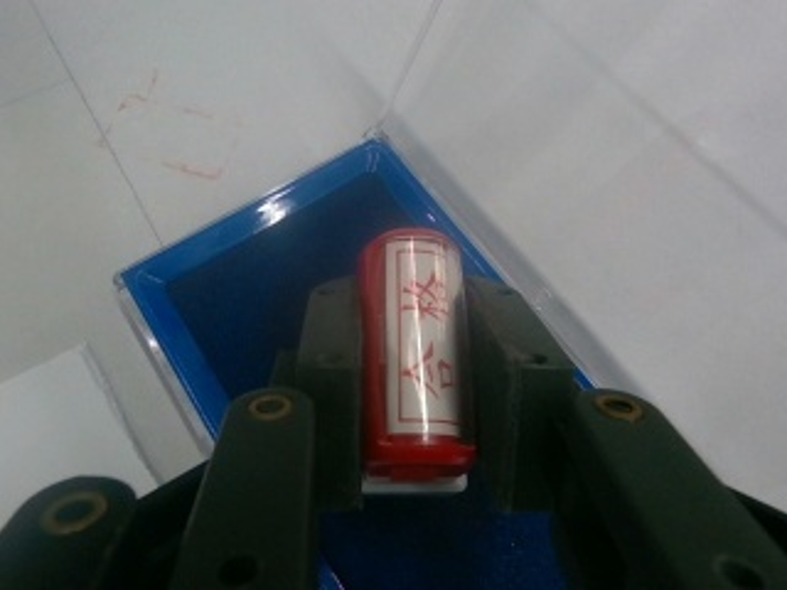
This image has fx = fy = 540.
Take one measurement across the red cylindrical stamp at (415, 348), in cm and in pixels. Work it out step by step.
Real size: about 4.2 cm
Edges: (412, 229), (420, 482)
Size in the image = sqrt((420 - 412)^2 + (482 - 229)^2) = 253 px
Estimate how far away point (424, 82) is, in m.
0.190
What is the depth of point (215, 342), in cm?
13.3
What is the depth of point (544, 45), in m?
0.199
